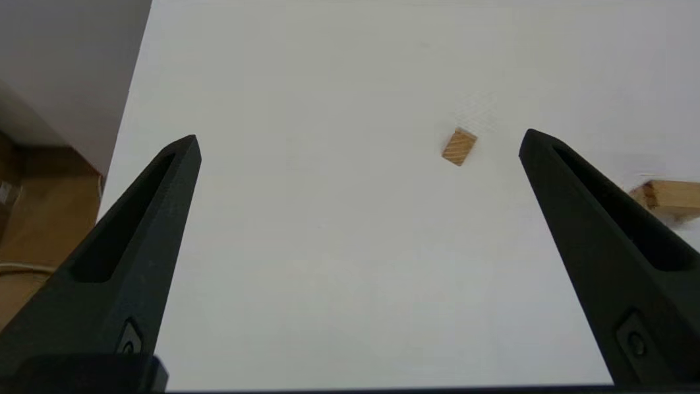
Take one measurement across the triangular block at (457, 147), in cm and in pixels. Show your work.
True size ≈ 3.8 cm
Endpoints: (450, 161), (467, 132)
Size in pixels = √((467 − 450)² + (161 − 132)²) = 34 px
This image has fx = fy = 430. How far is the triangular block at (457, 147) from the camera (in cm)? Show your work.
Depth = focal length × true size / size in pixels = 430 × 3.8 / 34 = 48.1 cm
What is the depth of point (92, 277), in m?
0.079
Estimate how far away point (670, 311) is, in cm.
6.9
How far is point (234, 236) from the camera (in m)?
0.435
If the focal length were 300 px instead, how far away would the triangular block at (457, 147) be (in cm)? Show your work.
Depth = focal length × true size / size in pixels = 300 × 3.8 / 34 = 33.5 cm
